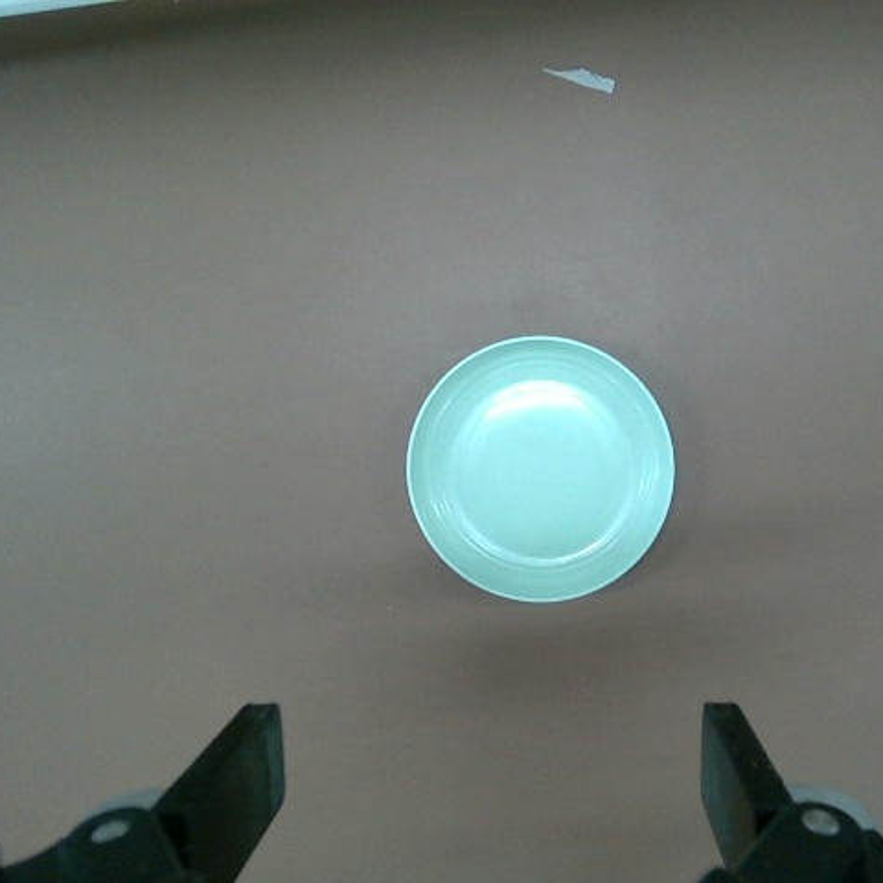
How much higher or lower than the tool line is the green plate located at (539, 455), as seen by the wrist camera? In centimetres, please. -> Up: 2.4 centimeters
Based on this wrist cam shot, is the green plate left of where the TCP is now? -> Nope
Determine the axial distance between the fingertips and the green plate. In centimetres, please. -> 38.3 centimeters
